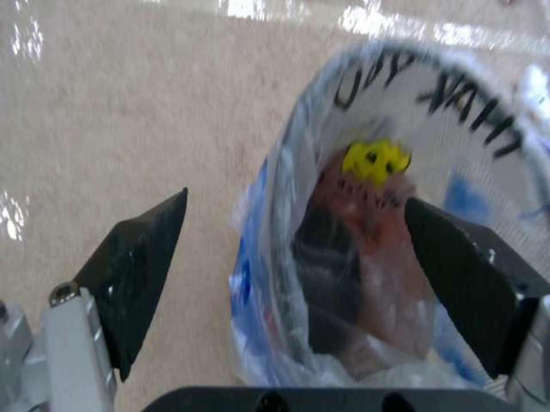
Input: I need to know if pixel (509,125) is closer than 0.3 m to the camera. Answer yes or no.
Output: yes
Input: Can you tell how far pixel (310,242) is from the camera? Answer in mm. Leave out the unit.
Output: 402
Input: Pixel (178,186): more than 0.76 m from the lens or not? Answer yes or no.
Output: no
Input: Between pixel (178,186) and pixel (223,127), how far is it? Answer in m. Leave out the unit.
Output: 0.101
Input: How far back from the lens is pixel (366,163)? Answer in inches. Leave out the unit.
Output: 11.5
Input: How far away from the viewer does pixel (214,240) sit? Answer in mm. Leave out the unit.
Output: 408
